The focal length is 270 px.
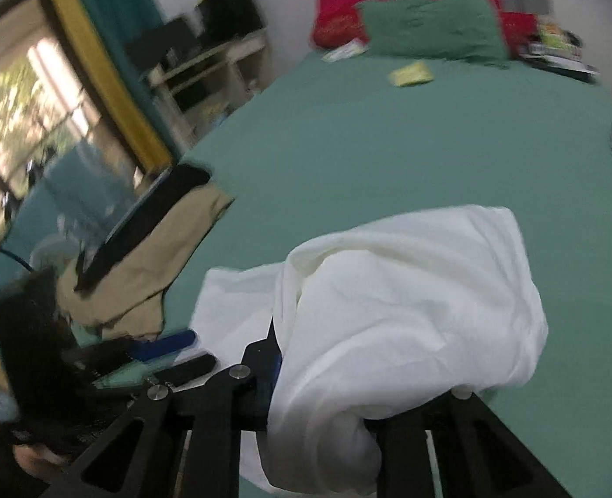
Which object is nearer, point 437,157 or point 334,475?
point 334,475

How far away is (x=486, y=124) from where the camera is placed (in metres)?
0.41

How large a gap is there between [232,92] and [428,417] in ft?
6.61

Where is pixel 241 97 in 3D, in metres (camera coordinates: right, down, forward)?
(-0.447, -1.050, 1.641)

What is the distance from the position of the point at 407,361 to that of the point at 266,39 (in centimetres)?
224.7

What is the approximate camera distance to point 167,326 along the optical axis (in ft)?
1.08

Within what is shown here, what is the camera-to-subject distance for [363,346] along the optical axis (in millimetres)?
72

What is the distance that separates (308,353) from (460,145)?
18.04 inches

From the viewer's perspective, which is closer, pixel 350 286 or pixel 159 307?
pixel 350 286

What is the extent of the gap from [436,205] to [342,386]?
0.32 m

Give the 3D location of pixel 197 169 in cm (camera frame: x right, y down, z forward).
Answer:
(-20.1, -14.9, 46.4)

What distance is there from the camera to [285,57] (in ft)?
5.53

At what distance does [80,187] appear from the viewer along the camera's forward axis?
769 millimetres

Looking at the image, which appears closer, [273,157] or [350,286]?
[350,286]

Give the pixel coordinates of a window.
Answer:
(24, 106)

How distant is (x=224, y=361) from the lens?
257 millimetres

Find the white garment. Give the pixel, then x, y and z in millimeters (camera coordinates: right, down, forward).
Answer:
(415, 305), at (36, 18, 83)

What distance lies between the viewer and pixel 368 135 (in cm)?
47.8

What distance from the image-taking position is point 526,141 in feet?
1.14
